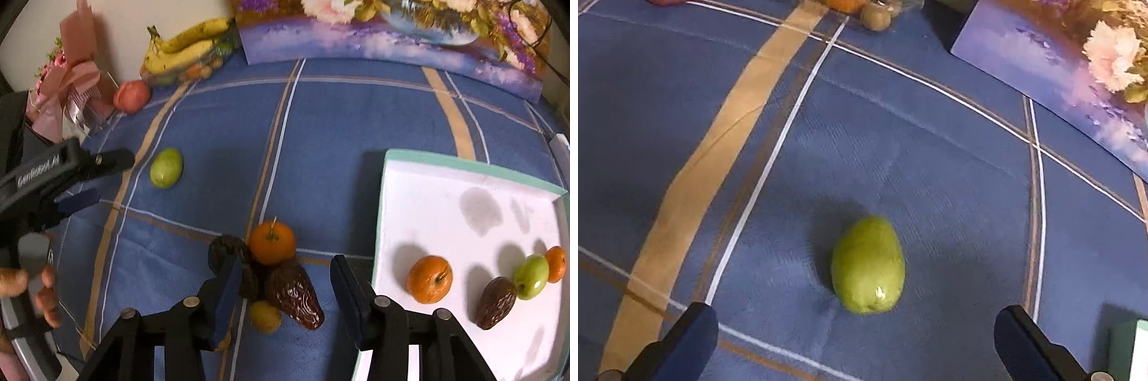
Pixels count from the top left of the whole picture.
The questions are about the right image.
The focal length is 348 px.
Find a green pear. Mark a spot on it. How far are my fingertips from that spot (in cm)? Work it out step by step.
Where the fingertips would meet: pixel (852, 294), depth ≈ 13.1 cm
Green pear: pixel (868, 265), depth ≈ 15.8 cm
Ahead = object depth - fingertip depth = 15.8 - 13.1 = 2.7 cm
Right of the fingertips ≈ 0.7 cm
Down from the fingertips ≈ -0.6 cm
Total distance = √(ahead² + right² + down²) = √(2.7² + 0.7² + (-0.6)²) = 2.9 cm
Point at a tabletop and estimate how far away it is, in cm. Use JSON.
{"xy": [904, 123], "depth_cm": 24.3}
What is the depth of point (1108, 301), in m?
0.235
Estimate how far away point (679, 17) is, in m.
0.231
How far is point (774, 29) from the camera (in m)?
0.249
